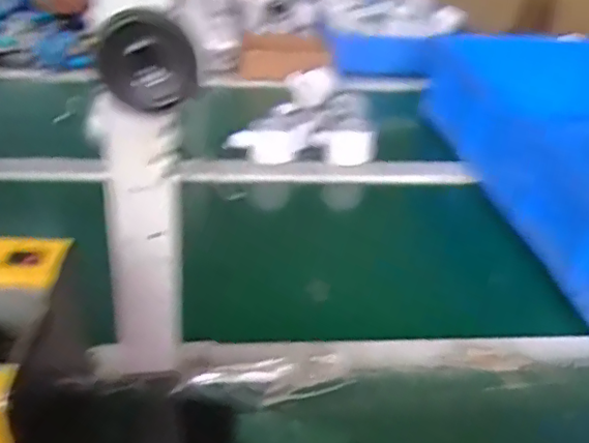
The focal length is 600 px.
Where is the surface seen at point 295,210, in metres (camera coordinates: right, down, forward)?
(0.001, -0.015, 0.834)

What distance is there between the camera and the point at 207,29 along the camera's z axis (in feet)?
3.290

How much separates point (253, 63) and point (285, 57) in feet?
0.248

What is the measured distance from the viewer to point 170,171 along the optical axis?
36.7cm

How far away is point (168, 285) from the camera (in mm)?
418

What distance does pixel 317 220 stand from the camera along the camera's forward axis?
86.1 cm

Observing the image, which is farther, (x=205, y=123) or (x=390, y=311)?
(x=205, y=123)

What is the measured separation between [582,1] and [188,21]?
1.643m

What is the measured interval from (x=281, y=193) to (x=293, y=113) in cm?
13.6

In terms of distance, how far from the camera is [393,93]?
931mm

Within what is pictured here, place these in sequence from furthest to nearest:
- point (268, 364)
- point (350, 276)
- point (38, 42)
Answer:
point (38, 42)
point (350, 276)
point (268, 364)

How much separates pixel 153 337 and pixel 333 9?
1.013 m

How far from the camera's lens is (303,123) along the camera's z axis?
33.53 inches

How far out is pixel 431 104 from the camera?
3.120 ft

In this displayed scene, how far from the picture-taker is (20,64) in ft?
3.542

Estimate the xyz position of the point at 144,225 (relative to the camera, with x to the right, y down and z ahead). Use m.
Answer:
(-0.096, 0.002, 0.376)

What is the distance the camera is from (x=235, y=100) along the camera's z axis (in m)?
1.118

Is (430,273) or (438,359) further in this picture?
(430,273)

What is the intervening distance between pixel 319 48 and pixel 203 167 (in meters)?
0.480

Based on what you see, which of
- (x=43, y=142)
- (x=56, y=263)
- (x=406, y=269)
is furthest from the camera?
(x=43, y=142)

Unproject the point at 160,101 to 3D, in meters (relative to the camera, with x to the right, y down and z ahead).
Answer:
(-0.067, -0.060, 0.298)

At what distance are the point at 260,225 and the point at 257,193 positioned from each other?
2.06 inches

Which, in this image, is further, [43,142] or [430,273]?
[43,142]
